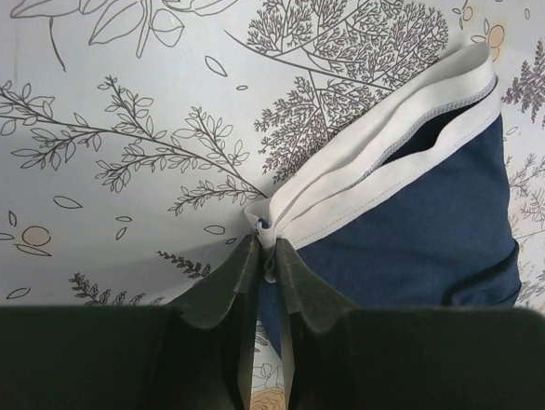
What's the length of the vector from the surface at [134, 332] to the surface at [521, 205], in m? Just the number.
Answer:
0.278
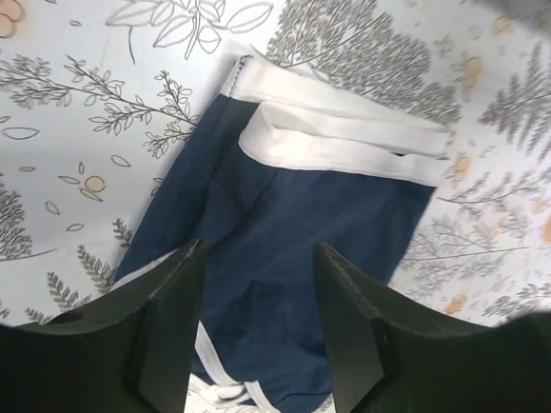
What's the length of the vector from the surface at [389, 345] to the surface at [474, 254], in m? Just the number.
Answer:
0.261
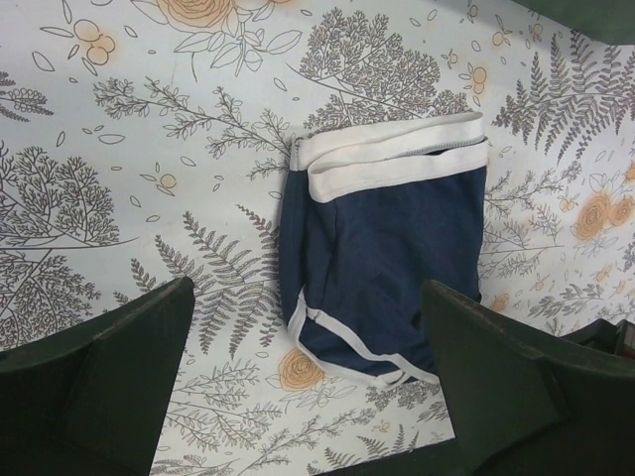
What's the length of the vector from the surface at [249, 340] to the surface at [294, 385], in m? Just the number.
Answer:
0.056
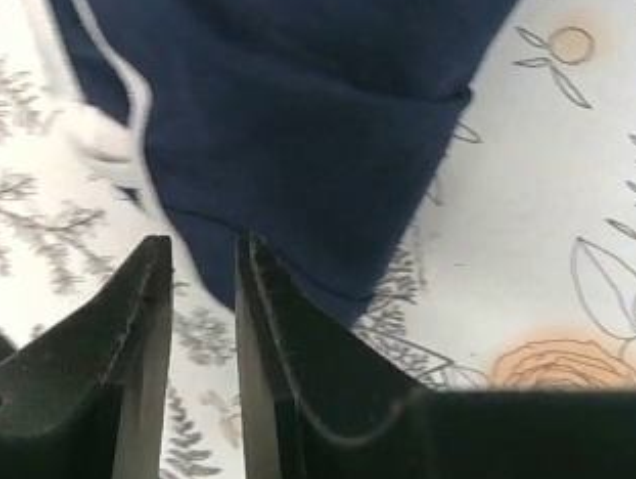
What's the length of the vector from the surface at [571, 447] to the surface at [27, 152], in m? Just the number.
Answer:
0.224
